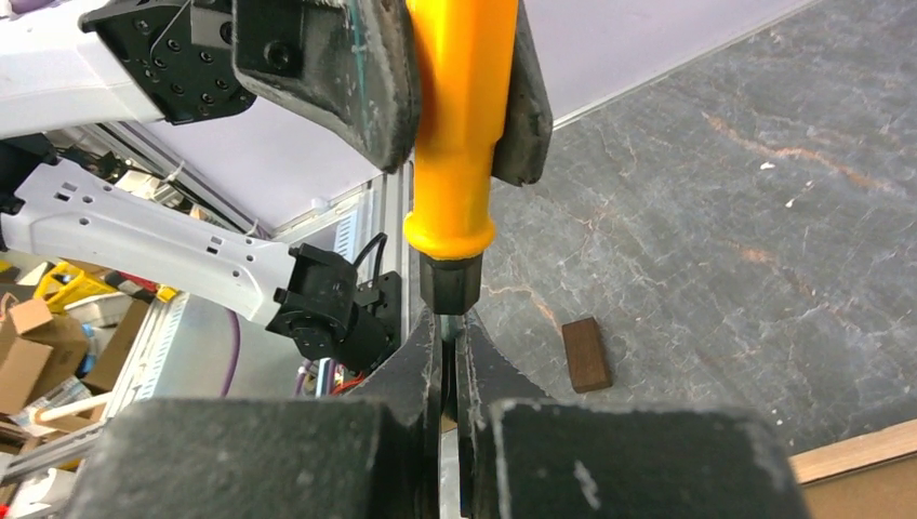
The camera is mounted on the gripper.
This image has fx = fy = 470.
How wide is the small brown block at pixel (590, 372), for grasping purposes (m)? 0.031 m
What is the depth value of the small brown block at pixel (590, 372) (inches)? 14.8 in
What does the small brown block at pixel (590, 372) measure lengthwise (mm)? 60 mm
